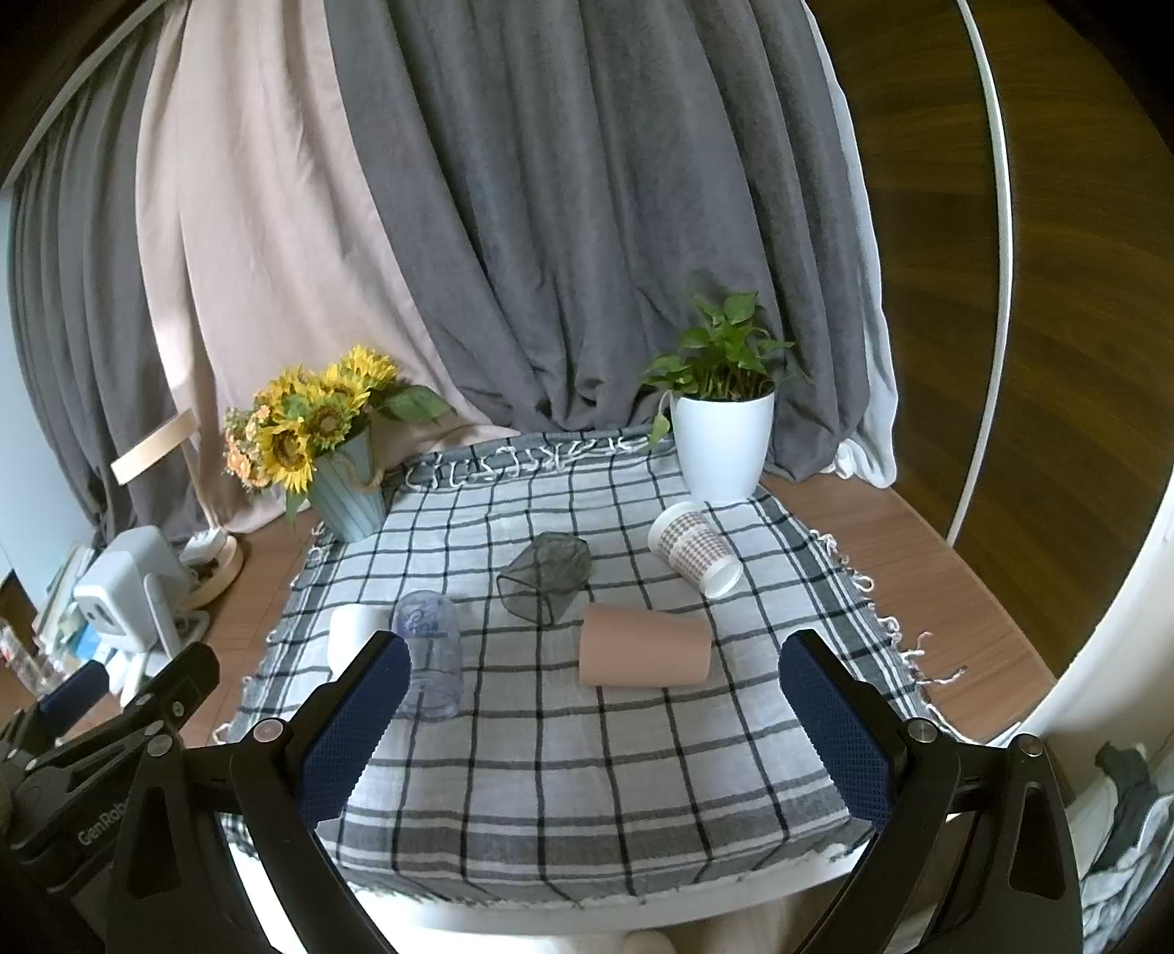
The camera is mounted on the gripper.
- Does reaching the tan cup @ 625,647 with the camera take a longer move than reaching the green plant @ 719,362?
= no
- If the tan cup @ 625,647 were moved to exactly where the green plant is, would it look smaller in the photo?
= yes
